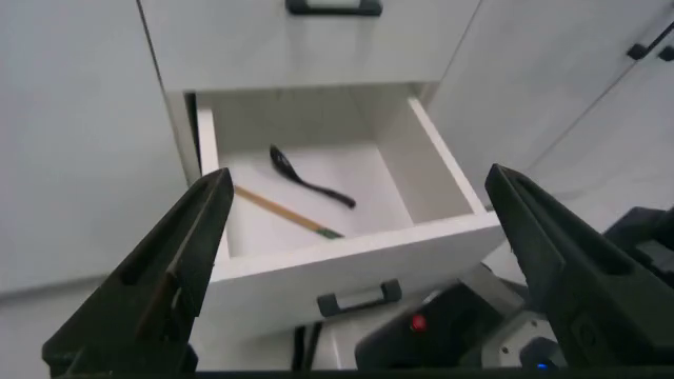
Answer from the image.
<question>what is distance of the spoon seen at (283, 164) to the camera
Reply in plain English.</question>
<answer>520 mm or so.</answer>
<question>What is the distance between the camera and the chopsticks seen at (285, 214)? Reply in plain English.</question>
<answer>The chopsticks seen at (285, 214) sits about 492 mm away.</answer>
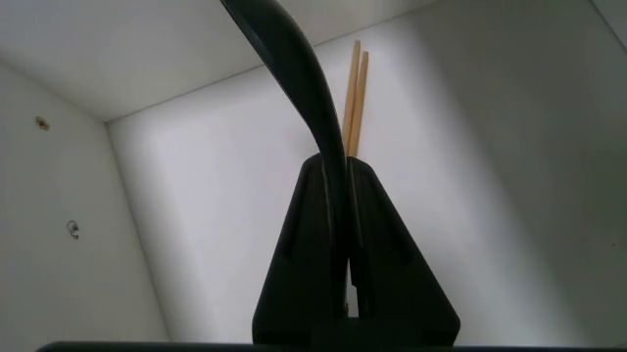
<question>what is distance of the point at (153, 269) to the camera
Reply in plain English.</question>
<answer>226 mm or so.</answer>
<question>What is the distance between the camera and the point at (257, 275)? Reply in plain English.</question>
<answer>The point at (257, 275) sits about 223 mm away.</answer>
